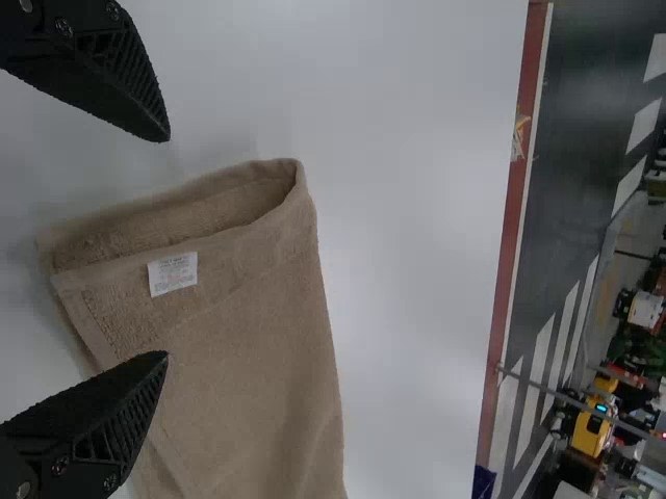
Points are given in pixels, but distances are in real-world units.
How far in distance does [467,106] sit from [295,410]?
36.2 cm

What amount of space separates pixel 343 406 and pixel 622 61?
17.195 ft

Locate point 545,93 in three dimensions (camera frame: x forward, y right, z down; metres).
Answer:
(2.878, 1.516, -1.085)

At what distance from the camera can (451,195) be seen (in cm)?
47.7

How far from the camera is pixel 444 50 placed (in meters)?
0.393

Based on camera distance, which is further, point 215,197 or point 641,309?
point 641,309

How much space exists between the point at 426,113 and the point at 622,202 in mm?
7413

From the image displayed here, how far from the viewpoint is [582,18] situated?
3.031 meters

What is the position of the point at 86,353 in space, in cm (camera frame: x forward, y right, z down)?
(22.3, -13.5, 6.0)

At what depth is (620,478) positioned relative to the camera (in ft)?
26.819

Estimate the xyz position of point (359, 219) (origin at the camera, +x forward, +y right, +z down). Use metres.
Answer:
(0.368, 0.024, -0.023)

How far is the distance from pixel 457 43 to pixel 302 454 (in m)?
0.416

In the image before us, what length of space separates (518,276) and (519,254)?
23.5 cm

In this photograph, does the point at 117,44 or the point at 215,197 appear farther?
the point at 215,197

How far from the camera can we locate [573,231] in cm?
449.6

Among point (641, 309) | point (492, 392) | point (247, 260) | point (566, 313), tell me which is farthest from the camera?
point (641, 309)

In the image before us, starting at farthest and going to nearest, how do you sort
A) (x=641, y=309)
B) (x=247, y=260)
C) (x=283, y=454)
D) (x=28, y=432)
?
(x=641, y=309) → (x=283, y=454) → (x=247, y=260) → (x=28, y=432)

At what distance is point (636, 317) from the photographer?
7914mm

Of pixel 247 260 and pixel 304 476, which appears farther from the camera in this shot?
pixel 304 476

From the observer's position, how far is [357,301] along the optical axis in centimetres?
39.9

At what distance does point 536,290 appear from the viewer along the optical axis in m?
3.999

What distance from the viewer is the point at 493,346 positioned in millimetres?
3499

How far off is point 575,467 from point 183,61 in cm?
985.3
